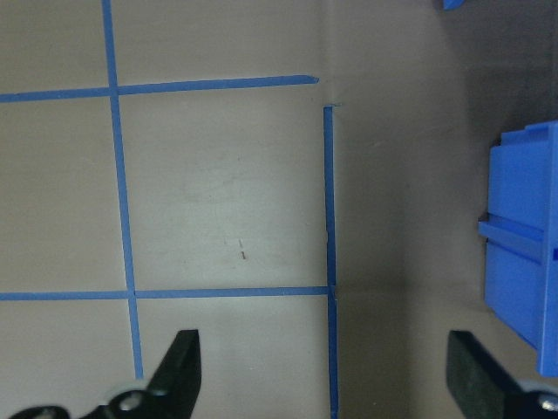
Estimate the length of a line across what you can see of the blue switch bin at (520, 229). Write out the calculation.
Real size ~ 19.5 cm
Opposite edges: (518, 131), (518, 333)
Apparent size = 333 - 131 = 202 px
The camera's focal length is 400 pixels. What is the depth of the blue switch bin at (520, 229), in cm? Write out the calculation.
Depth = focal length * real size / apparent size = 400 * 19.5 / 202 = 38.6 cm
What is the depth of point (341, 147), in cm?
44.7
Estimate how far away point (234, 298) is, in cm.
47.7
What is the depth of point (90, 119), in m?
0.46
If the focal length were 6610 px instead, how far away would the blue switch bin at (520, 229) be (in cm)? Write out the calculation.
Depth = focal length * real size / apparent size = 6610 * 19.5 / 202 = 638.1 cm
